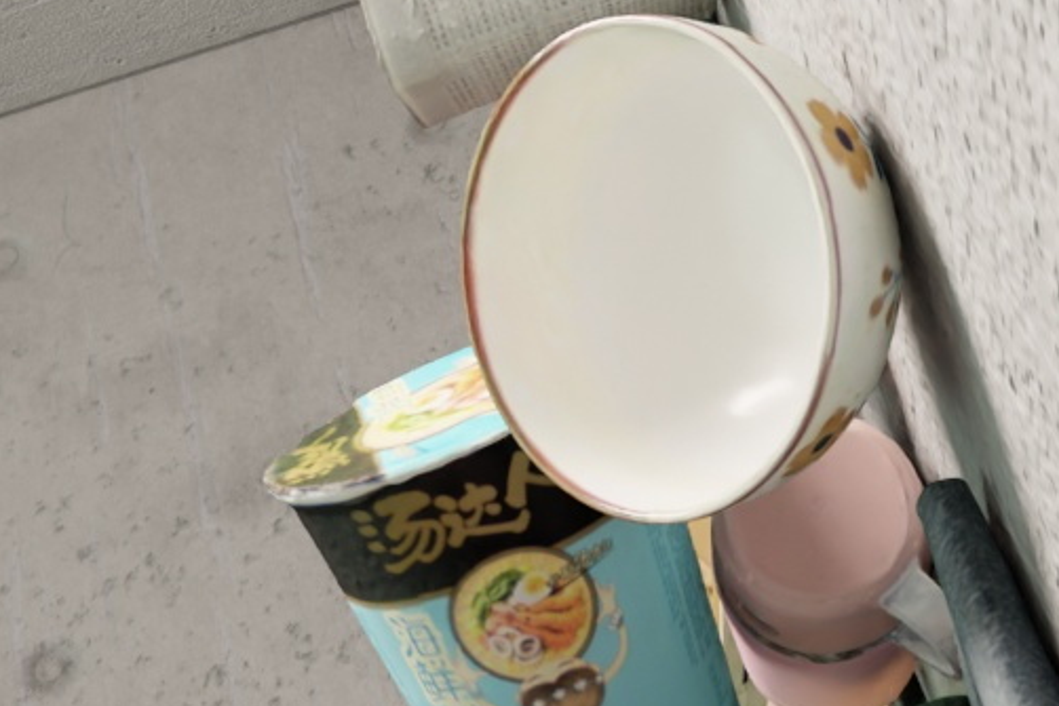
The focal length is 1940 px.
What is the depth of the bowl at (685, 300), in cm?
44.9
